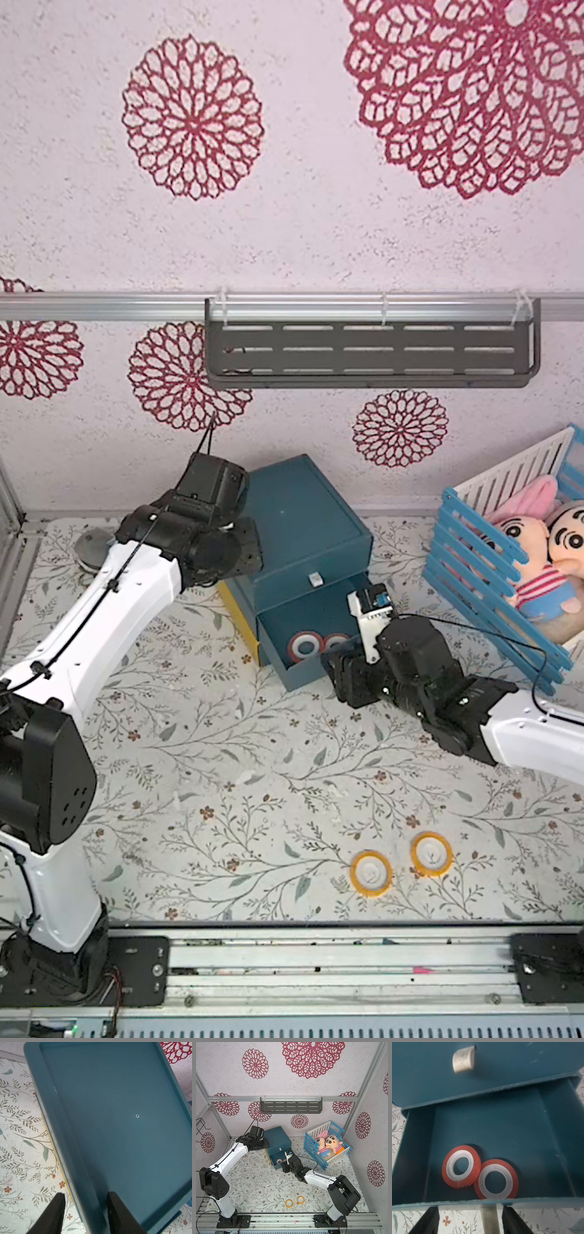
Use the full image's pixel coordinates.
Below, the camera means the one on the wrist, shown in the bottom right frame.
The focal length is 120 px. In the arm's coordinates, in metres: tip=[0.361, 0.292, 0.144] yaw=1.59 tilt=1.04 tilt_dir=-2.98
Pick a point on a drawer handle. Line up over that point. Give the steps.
Drawer handle: at (490, 1224)
Where the gripper would land: (489, 1221)
Error right in the image ≈ 0.013 m
Error up in the image ≈ -0.006 m
Image right, in the arm's axes = (cos(yaw), sin(yaw)) = (cos(1.59), sin(1.59)) = (-0.019, 1.000)
Image up, in the arm's axes = (-sin(yaw), cos(yaw)) = (-1.000, -0.019)
Move = error right × image right + error up × image up = 0.013 × (-0.019, 1.000) + (-0.006) × (-1.000, -0.019) = (0.006, 0.013) m
Target = tip + move = (0.361, 0.292) + (0.006, 0.013) = (0.367, 0.305) m
Distance to move = √(0.006² + 0.013²) = 0.014 m
Lined up before moving (within 0.02 m)? 0.014 < 0.02, so yes
